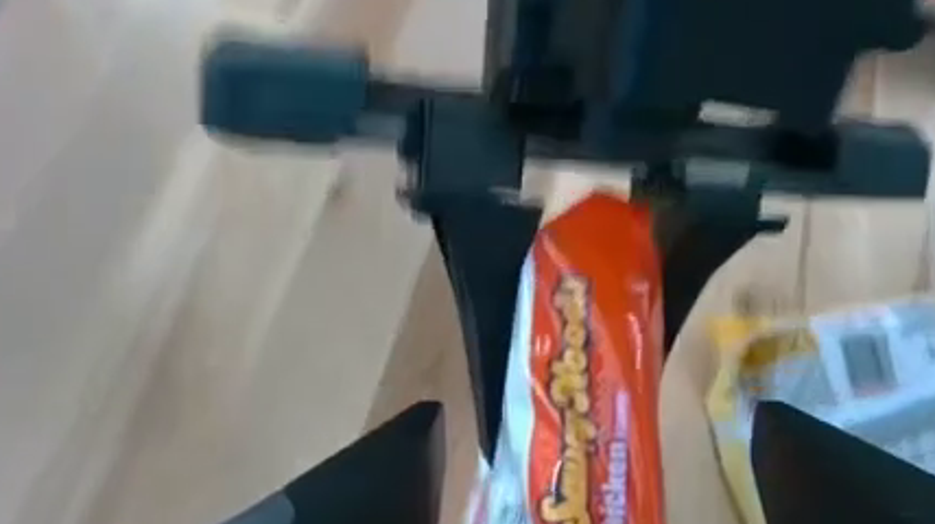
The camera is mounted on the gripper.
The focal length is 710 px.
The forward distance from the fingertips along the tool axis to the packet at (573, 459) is 2.4 centimetres.
